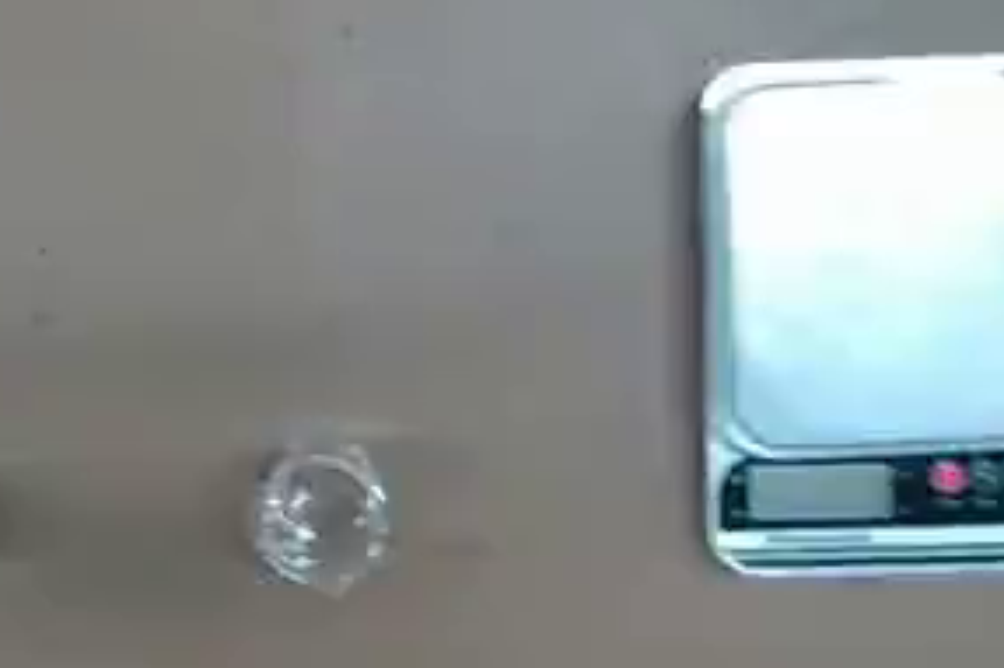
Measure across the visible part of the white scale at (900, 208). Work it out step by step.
Actual size ≈ 20.2 cm
Opposite edges: (899, 61), (899, 571)
Size in pixels = 571 - 61 = 510 px
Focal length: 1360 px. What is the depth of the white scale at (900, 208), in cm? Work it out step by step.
Depth = focal length · actual size / size in pixels = 1360 · 20.2 / 510 = 53.9 cm
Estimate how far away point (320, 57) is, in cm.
54.8
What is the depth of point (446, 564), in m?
0.57
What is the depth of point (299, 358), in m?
0.56
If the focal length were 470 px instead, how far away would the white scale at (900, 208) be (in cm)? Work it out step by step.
Depth = focal length · actual size / size in pixels = 470 · 20.2 / 510 = 18.6 cm
